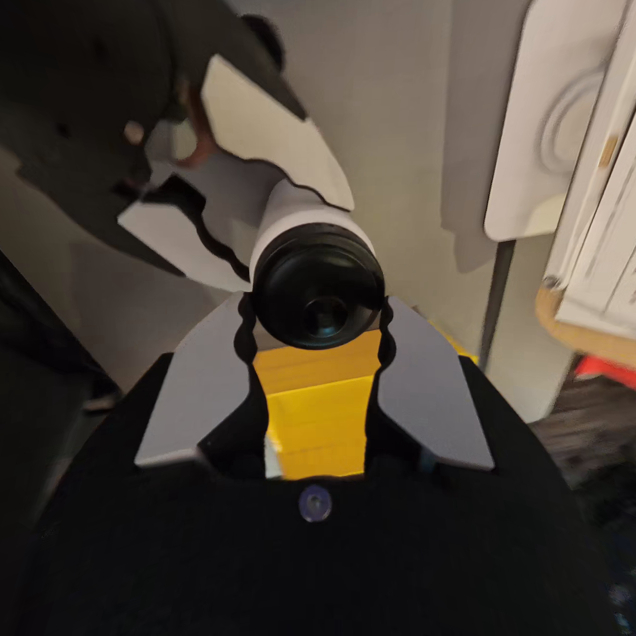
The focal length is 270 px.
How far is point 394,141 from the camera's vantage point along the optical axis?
0.277 m

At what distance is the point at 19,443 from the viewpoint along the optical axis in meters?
0.291

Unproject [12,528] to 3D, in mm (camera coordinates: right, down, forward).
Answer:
(-314, 216, 274)

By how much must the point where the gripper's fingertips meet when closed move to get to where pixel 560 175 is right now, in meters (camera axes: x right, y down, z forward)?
(0.280, -0.154, 0.165)

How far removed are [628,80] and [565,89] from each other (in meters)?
0.157

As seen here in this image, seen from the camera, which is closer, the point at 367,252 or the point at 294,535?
the point at 294,535

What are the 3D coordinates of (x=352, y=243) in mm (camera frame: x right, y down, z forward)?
(15, -33, 118)

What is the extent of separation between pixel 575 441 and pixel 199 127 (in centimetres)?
285.9

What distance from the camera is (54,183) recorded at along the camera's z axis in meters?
0.108

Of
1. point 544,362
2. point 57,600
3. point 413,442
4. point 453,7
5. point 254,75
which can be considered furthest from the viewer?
point 544,362

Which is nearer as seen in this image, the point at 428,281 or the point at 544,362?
the point at 428,281

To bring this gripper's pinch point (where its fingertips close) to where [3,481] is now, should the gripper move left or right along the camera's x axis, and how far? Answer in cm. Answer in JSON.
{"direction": "left", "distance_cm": 32.1}

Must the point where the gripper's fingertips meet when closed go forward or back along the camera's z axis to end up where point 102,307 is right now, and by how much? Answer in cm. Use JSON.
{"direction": "forward", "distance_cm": 19.7}

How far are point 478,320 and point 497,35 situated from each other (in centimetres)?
32.4

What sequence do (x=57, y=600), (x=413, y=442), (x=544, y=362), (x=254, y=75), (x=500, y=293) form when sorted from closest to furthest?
(x=57, y=600) → (x=413, y=442) → (x=254, y=75) → (x=500, y=293) → (x=544, y=362)

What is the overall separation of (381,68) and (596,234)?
230mm

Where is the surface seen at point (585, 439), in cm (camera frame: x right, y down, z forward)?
(196.3, 89.2, 196.1)

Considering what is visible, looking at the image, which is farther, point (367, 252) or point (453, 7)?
point (453, 7)

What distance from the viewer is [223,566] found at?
0.136 feet

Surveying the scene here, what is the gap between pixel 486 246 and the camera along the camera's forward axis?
1.149ft

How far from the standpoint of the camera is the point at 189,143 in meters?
0.173

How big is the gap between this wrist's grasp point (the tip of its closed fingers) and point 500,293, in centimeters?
36.8

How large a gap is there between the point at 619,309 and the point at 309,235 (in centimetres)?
27.1

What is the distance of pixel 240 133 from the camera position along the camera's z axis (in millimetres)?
115

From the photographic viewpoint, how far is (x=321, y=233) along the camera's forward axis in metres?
0.116

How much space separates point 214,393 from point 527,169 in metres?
0.396

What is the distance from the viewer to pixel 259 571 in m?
0.041
